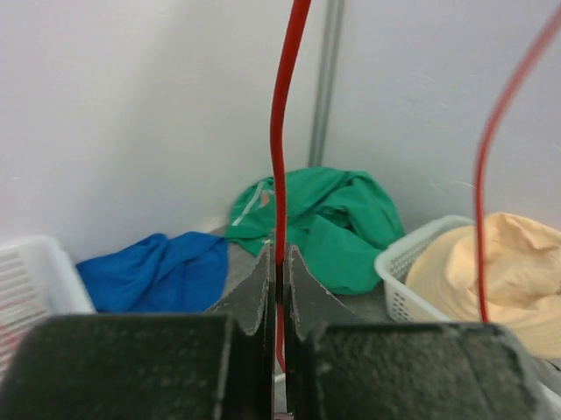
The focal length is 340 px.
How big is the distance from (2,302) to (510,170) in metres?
0.80

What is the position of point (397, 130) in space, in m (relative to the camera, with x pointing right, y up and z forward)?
(0.224, 0.161, 0.684)

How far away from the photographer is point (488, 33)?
0.52 metres

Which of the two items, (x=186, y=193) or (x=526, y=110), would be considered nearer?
(x=526, y=110)

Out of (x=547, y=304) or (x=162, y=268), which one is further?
(x=162, y=268)

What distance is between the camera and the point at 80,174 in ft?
1.68

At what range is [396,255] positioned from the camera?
532 millimetres

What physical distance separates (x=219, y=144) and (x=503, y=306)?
531 millimetres

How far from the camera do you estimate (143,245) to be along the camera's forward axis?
0.62 m

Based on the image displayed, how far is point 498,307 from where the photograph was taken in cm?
44.1

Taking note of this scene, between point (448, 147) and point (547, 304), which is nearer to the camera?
point (547, 304)

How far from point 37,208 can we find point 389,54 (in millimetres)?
649

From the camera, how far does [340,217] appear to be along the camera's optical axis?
0.58 metres

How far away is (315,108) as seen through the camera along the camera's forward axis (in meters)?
0.79

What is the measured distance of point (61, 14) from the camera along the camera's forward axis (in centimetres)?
41.7

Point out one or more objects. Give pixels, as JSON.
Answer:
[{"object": "red cable", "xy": [279, 131]}]

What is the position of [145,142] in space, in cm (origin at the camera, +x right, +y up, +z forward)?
(-22.8, 11.3, 56.0)

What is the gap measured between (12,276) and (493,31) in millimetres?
796
